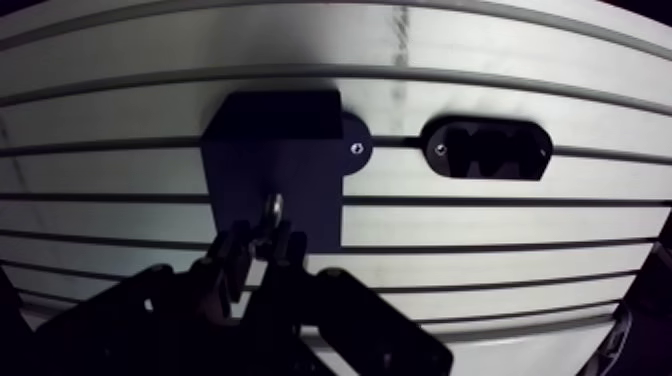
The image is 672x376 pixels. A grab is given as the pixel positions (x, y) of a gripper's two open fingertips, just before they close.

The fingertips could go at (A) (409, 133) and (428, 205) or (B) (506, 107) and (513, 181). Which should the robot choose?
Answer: B

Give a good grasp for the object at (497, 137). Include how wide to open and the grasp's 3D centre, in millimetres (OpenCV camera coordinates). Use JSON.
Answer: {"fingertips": [[488, 184], [494, 105]], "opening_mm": 63, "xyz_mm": [114, -37, 256]}

